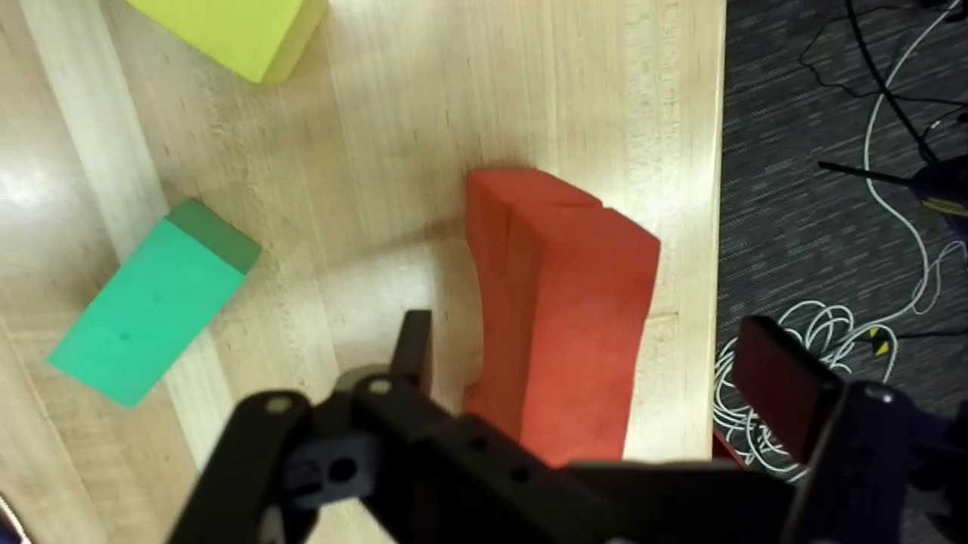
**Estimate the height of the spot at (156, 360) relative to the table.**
Roughly 3.8 cm.

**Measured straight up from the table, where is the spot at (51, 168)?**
Roughly 0.0 cm.

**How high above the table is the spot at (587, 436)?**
Roughly 10.7 cm.

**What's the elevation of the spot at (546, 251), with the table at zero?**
Roughly 10.7 cm.

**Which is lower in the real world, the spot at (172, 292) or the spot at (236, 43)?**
The spot at (172, 292).

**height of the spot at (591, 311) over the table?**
Roughly 10.9 cm.

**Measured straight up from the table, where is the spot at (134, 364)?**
Roughly 3.8 cm.

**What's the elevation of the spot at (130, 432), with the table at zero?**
Roughly 0.0 cm.

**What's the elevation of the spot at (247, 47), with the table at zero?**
Roughly 7.2 cm.

